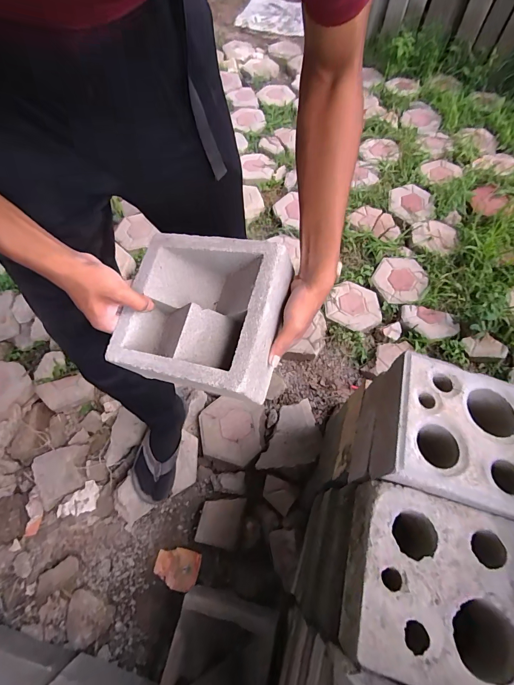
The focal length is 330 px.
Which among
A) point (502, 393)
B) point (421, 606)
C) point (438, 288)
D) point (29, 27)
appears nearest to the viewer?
point (29, 27)

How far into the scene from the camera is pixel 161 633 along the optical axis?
0.763m

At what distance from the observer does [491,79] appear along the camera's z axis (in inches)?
63.30

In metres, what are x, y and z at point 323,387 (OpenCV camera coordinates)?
(0.216, 0.145, 1.061)

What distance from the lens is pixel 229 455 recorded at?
0.895m

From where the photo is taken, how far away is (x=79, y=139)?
0.412 metres

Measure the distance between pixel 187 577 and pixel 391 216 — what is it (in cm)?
144.7

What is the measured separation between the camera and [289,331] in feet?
1.372

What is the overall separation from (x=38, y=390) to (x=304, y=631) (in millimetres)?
981

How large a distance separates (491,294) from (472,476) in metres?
0.946

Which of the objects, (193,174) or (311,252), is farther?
(193,174)

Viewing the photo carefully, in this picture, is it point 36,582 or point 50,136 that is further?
point 36,582

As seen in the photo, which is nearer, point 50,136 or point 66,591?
point 50,136

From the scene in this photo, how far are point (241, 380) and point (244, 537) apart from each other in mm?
642

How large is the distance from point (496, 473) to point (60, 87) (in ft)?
2.401

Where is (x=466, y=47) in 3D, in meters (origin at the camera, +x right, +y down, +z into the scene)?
(1.069, -1.511, 1.675)

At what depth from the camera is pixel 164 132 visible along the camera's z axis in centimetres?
47.2

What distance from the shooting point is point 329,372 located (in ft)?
3.568

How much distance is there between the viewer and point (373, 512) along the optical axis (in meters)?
0.434

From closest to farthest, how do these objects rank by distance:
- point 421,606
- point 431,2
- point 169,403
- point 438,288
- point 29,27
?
point 29,27 < point 421,606 < point 169,403 < point 438,288 < point 431,2

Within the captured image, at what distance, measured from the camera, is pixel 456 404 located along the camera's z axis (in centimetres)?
48.6

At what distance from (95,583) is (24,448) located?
1.438 ft

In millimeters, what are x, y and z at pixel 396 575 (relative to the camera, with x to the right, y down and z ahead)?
(171, 287, 403)
